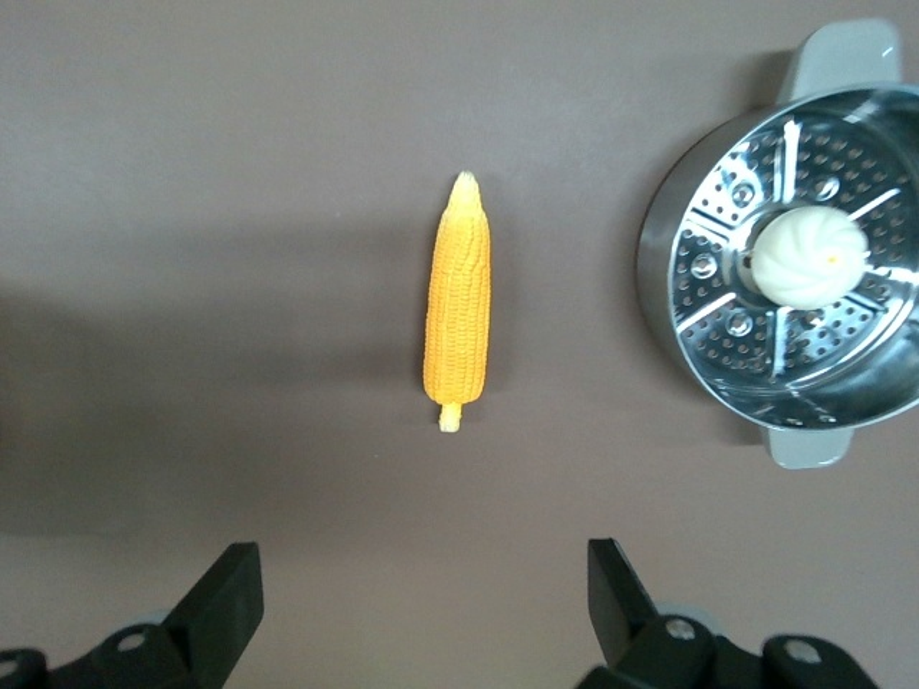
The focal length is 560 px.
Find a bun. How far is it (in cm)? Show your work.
Location: (810, 257)
Opposite edges: (775, 217), (841, 299)
Size in the image = √((841 - 775)² + (299 - 217)²) = 105 px
Physical size ≈ 7.8 cm
Depth = focal length × physical size / size in the image = 560 × 7.8 / 105 = 41.6 cm
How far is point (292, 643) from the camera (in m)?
0.563
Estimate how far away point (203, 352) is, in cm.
47.4
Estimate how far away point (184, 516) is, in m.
0.522
